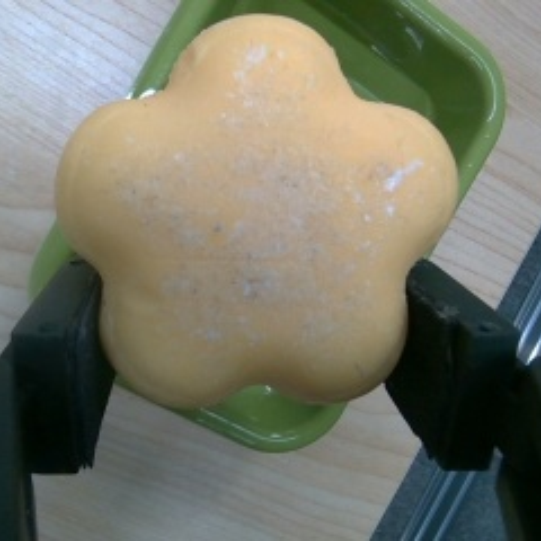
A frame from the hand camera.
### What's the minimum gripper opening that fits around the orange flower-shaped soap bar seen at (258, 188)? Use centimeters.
5.9 cm

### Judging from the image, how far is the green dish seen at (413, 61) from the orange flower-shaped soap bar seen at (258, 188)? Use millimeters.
109 mm

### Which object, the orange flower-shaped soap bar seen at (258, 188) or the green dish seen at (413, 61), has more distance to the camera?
the green dish

